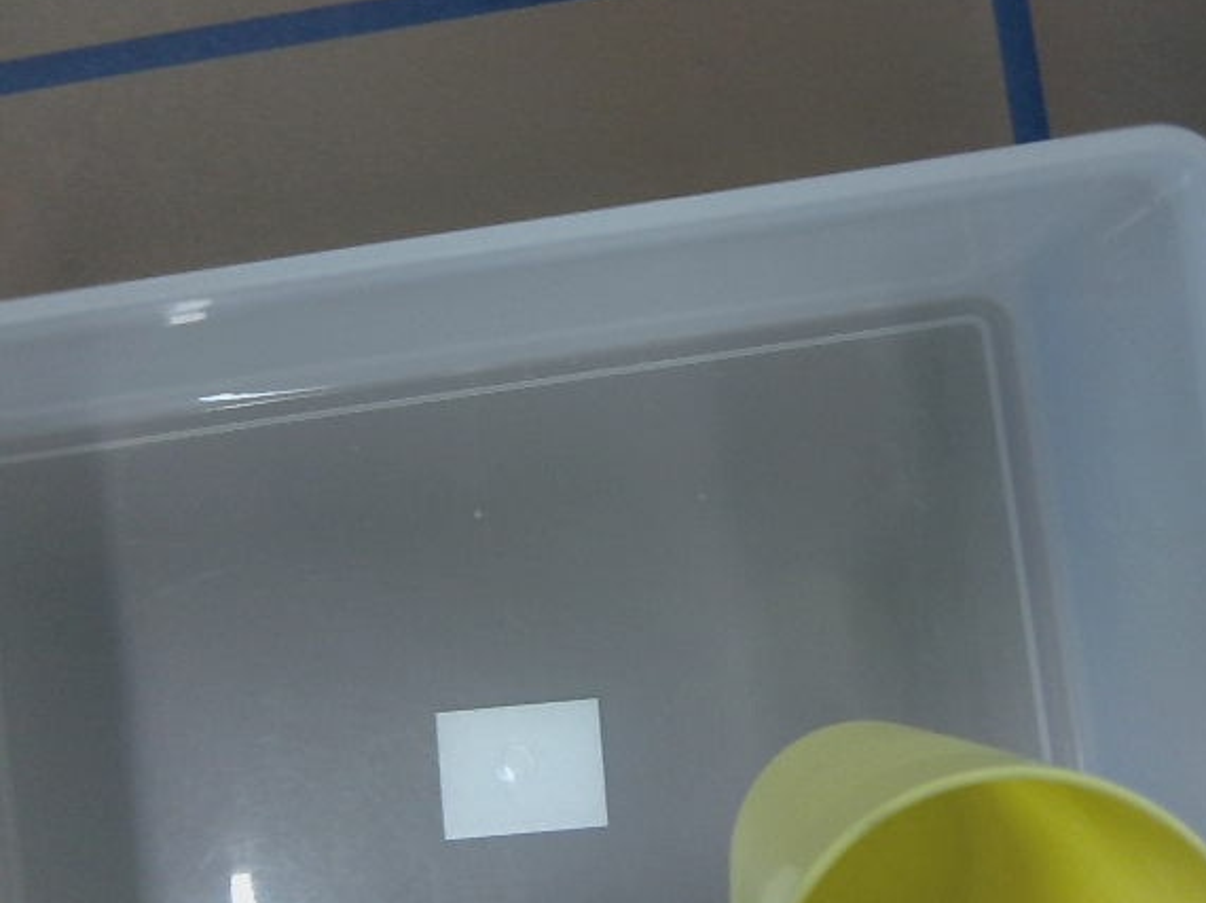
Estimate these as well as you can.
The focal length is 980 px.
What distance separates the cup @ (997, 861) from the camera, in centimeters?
21.1 cm
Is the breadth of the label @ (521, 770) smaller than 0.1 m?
yes
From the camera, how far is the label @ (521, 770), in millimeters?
266 mm
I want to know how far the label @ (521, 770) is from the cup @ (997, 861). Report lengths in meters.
0.124 m
